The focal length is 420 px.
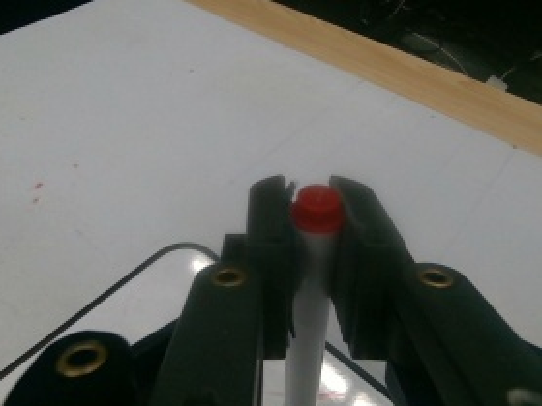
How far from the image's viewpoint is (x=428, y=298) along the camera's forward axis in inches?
2.61

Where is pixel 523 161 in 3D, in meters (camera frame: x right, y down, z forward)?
(0.165, -0.027, 0.273)

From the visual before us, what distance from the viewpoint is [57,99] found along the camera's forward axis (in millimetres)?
304

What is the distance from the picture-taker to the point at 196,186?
250mm

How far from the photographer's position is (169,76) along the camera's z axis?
1.074 feet

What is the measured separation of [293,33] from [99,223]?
282 millimetres

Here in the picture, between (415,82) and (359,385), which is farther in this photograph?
(415,82)

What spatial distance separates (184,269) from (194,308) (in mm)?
148

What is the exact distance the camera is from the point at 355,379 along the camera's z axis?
173 millimetres

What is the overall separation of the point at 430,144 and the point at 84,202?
0.22m

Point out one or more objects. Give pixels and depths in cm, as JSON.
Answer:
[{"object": "white marker", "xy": [308, 308], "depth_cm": 9.9}]

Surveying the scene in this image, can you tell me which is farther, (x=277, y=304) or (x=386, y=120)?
(x=386, y=120)

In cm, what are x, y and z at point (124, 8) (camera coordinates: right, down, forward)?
(-14.1, -18.8, 40.3)

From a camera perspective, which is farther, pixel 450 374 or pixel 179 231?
pixel 179 231

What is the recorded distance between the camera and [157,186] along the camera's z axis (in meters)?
0.25

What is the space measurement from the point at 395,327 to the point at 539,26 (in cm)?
166.8

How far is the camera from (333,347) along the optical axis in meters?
0.18

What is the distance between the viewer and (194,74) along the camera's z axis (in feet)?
1.08
